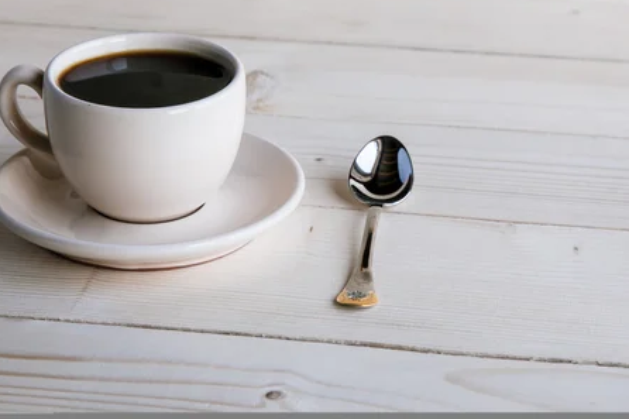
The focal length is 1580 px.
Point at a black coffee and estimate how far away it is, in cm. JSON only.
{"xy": [145, 79], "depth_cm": 72.4}
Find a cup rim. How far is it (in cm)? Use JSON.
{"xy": [161, 45], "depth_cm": 75.0}
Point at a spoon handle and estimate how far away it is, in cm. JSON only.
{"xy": [363, 268], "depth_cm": 72.5}
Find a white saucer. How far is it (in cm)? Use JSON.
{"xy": [157, 241], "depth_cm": 71.4}
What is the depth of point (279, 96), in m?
0.945
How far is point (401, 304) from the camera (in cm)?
70.5
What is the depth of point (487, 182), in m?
0.830
